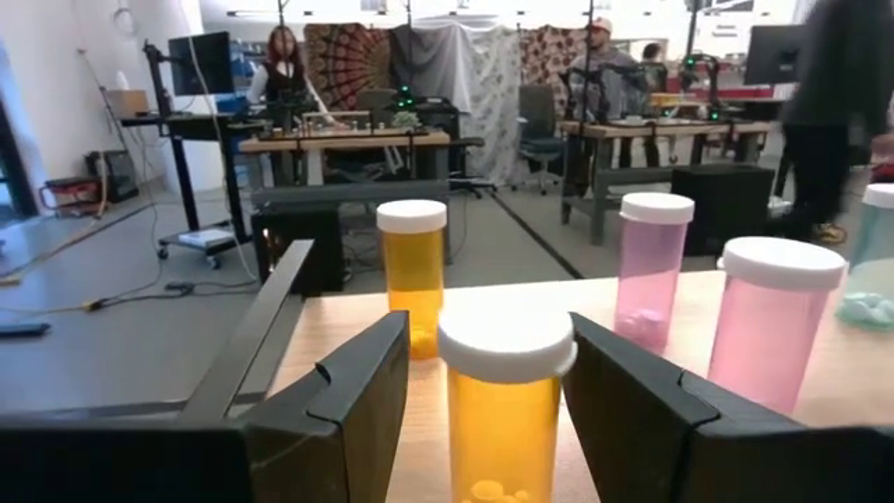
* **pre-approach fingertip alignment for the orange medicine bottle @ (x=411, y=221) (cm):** 2.5 left, 0.8 up
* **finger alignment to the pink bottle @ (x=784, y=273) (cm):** 7.7 right, 1.1 up
